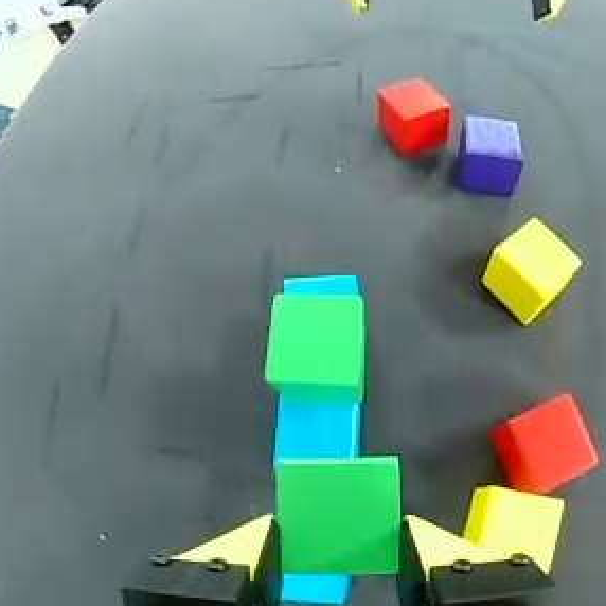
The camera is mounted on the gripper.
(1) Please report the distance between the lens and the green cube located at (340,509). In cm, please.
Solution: Roughly 10.9 centimeters from the viewpoint.
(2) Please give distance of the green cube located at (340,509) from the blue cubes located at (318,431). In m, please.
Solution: Just about 0.054 meters.
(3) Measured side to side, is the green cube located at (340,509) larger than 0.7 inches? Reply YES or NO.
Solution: YES
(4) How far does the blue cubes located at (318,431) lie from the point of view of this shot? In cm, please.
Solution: That's 16.1 centimeters.
